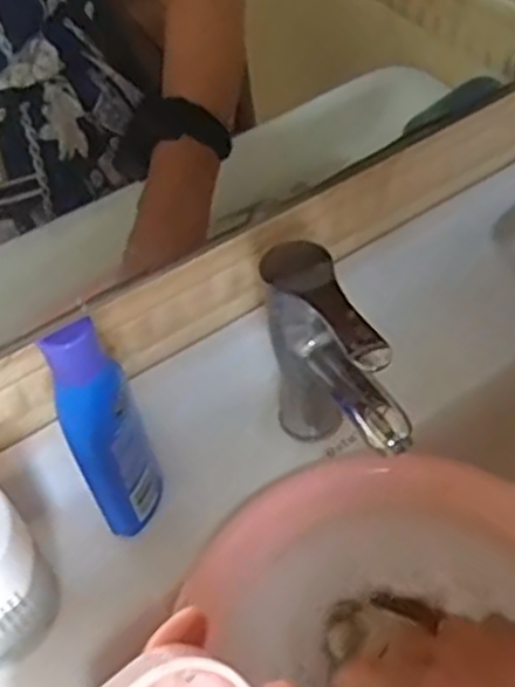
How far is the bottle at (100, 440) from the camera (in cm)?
53.1
